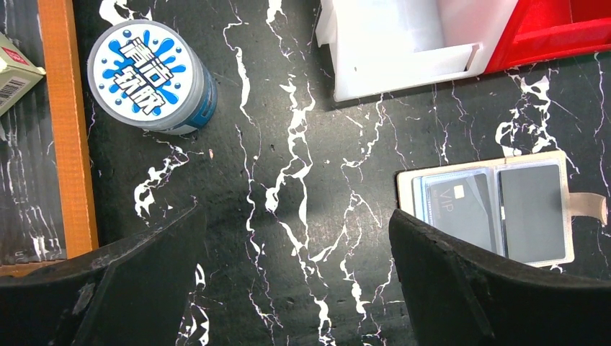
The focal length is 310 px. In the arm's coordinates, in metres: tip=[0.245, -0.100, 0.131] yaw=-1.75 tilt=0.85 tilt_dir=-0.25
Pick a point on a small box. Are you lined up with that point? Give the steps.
Small box: pixel (21, 75)
Spot straight below the gripper: (284, 192)
Error right in the image ≈ -0.182 m
Error up in the image ≈ 0.083 m
Image right, in the arm's axes = (cos(yaw), sin(yaw)) = (cos(-1.75), sin(-1.75)) = (-0.178, -0.984)
Image up, in the arm's axes = (-sin(yaw), cos(yaw)) = (0.984, -0.178)
Move = error right × image right + error up × image up = -0.182 × (-0.178, -0.984) + 0.083 × (0.984, -0.178) = (0.114, 0.164) m
Goal = tip + move = (0.245, -0.100) + (0.114, 0.164) = (0.359, 0.064) m
Distance to move = √(0.114² + 0.164²) = 0.200 m
Lined up (within 0.02 m)? 0.200 ≥ 0.02, so no
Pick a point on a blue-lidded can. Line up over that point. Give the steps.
Blue-lidded can: pixel (151, 82)
Spot straight below the gripper: (284, 192)
Error right in the image ≈ -0.083 m
Error up in the image ≈ 0.072 m
Image right, in the arm's axes = (cos(yaw), sin(yaw)) = (cos(-1.75), sin(-1.75)) = (-0.178, -0.984)
Image up, in the arm's axes = (-sin(yaw), cos(yaw)) = (0.984, -0.178)
Move = error right × image right + error up × image up = -0.083 × (-0.178, -0.984) + 0.072 × (0.984, -0.178) = (0.086, 0.069) m
Goal = tip + move = (0.245, -0.100) + (0.086, 0.069) = (0.331, -0.031) m
Distance to move = √(0.086² + 0.069²) = 0.110 m
Lined up before the move (within 0.02 m)? 0.110 ≥ 0.02, so no
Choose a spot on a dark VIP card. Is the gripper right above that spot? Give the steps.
Dark VIP card: pixel (461, 208)
Spot straight below the gripper: (284, 192)
Error right in the image ≈ 0.156 m
Error up in the image ≈ -0.014 m
Image right, in the arm's axes = (cos(yaw), sin(yaw)) = (cos(-1.75), sin(-1.75)) = (-0.178, -0.984)
Image up, in the arm's axes = (-sin(yaw), cos(yaw)) = (0.984, -0.178)
Move = error right × image right + error up × image up = 0.156 × (-0.178, -0.984) + (-0.014) × (0.984, -0.178) = (-0.042, -0.151) m
Goal = tip + move = (0.245, -0.100) + (-0.042, -0.151) = (0.203, -0.251) m
Distance to move = √((-0.042)² + (-0.151)²) = 0.157 m
Lined up (within 0.02 m)? 0.157 ≥ 0.02, so no
